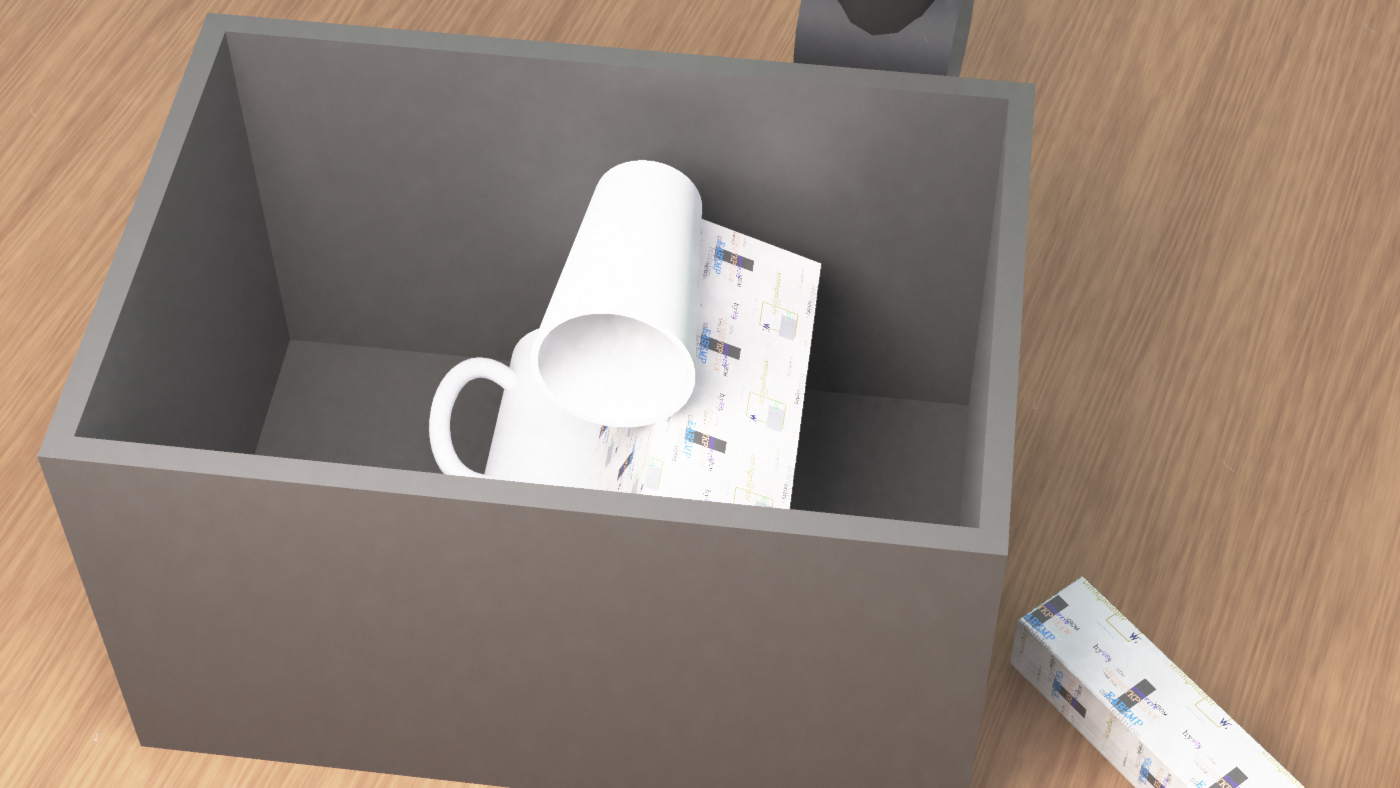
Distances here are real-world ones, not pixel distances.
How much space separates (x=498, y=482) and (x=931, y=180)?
0.953ft

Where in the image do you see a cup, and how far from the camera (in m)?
[633,278], 1.017 m

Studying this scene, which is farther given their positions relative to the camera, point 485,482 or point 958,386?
point 958,386

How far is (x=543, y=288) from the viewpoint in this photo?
3.957 feet

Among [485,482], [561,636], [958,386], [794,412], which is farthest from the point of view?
[958,386]

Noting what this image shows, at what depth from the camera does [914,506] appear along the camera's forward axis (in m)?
1.194

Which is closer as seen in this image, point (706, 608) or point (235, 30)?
point (706, 608)

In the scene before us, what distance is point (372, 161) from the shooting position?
3.774 ft

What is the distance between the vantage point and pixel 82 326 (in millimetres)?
1275

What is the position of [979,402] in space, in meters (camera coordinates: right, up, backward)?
(0.124, -0.004, -1.062)

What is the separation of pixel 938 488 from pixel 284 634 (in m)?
0.351

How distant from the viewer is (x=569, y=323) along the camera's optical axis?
41.88 inches

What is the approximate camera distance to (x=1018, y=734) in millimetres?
1114

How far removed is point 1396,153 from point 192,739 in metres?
0.735

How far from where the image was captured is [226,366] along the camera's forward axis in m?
1.151

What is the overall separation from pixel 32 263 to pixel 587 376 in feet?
1.318

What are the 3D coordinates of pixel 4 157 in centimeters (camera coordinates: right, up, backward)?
(-39.3, 13.4, -135.4)

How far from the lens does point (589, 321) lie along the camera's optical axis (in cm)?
107.6
